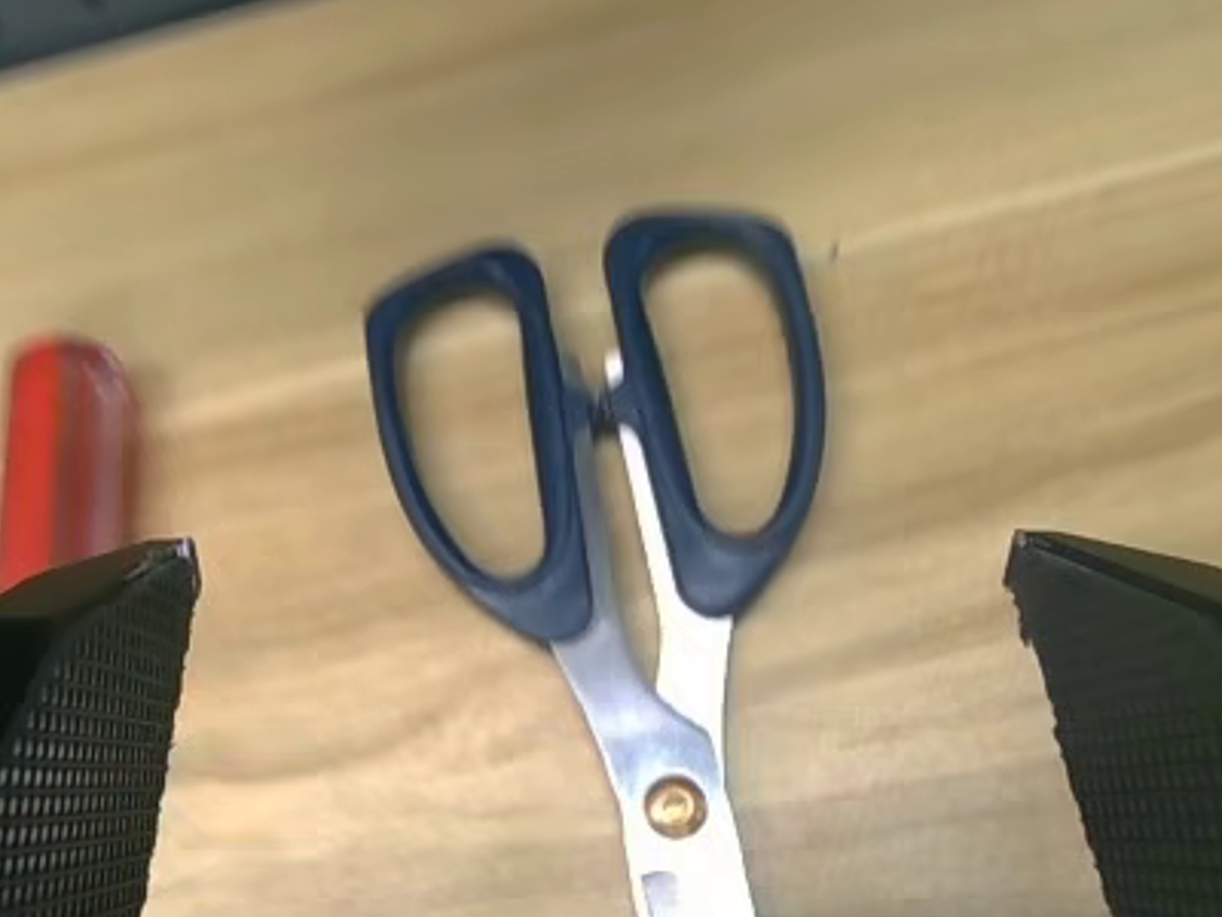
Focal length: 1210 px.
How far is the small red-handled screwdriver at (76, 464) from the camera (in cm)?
22.3
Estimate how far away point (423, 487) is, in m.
0.218
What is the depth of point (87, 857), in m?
0.079
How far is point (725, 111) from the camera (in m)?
0.245
